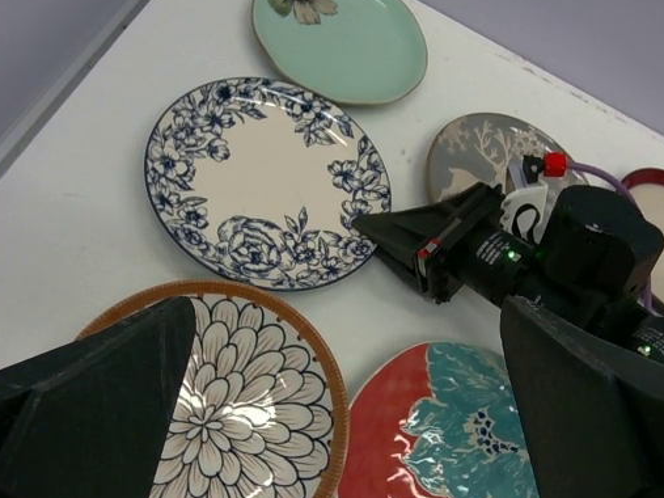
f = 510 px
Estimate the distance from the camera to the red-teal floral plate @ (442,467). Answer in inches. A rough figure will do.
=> 16 inches
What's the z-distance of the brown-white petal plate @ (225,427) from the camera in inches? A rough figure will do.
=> 14 inches
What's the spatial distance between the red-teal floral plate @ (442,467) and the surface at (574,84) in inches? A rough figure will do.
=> 21 inches
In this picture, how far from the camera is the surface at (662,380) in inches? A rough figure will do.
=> 3 inches
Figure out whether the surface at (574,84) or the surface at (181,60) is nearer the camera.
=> the surface at (181,60)
